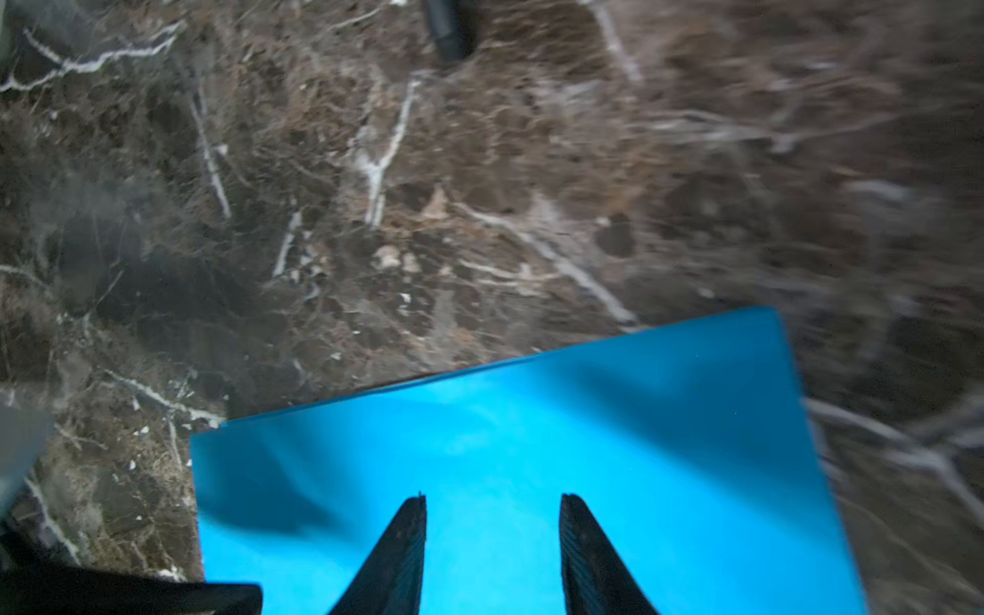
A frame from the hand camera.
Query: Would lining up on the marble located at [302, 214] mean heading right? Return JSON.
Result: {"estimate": false}
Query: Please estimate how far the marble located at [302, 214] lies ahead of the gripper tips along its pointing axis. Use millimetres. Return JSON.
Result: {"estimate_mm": 137}
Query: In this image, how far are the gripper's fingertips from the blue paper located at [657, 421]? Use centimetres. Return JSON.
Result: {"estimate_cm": 8.0}
